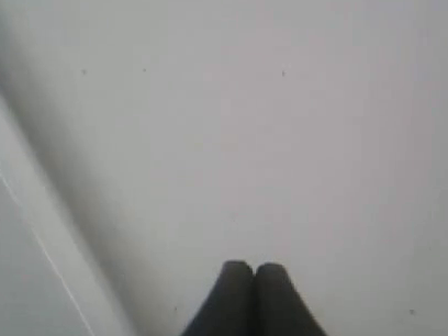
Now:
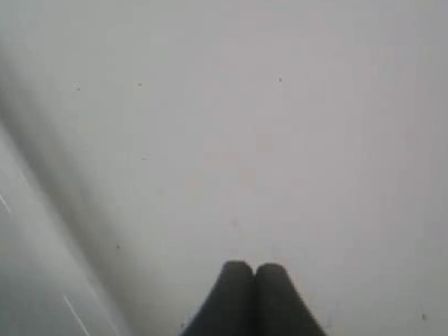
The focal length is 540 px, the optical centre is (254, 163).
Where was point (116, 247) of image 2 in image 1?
[114, 232]
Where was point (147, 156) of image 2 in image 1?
[149, 143]
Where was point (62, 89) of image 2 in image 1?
[67, 72]
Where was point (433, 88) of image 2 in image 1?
[431, 94]
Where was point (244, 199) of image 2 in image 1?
[242, 191]
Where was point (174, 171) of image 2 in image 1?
[174, 160]
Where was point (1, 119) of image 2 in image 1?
[5, 98]
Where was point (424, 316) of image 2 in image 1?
[412, 315]
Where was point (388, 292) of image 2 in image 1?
[378, 290]
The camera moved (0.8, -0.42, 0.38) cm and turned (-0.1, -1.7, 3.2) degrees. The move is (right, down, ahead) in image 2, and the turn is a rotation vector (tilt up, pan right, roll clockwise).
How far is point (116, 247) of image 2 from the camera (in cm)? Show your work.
Same point in image 1: (114, 232)
Lens distortion: small
With the camera's turn undone = (114, 232) rotated by (0.1, 1.7, -3.2) degrees = (135, 238)
Shift in x = 135 - 116 = 19 px
Pixels from centre = 135 - 254 = -119 px
Depth = (focal length * move right - pixels from centre * move ahead) / shift = (540 * 0.8 - (-119) * 0.38) / 19 = (432 - (-45.22)) / 19 = 477.22 / 19 = 25.1 cm
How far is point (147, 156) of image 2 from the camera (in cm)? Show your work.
Same point in image 1: (149, 143)
Lens distortion: small
With the camera's turn undone = (149, 143) rotated by (0.1, 1.7, -3.2) degrees = (165, 148)
Shift in x = 165 - 147 = 18 px
Pixels from centre = 165 - 254 = -89 px
Depth = (focal length * move right - pixels from centre * move ahead) / shift = (540 * 0.8 - (-89) * 0.38) / 18 = (432 - (-33.82)) / 18 = 465.82 / 18 = 25.9 cm
